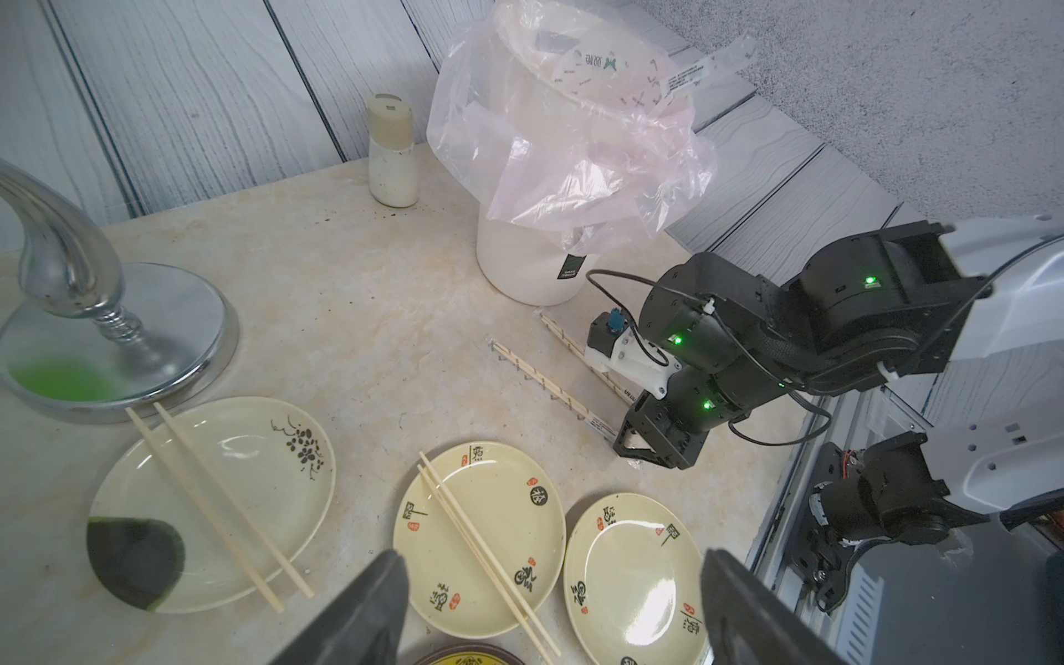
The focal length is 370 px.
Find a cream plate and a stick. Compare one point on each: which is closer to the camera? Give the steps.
Cream plate: at (504, 490), depth ≈ 35.8 cm
Stick: at (175, 428), depth ≈ 29.5 cm
Depths: 29.5 < 35.8
Closer to the camera: stick
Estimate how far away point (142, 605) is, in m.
0.248
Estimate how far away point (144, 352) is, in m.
0.311
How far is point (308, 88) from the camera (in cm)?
44.1
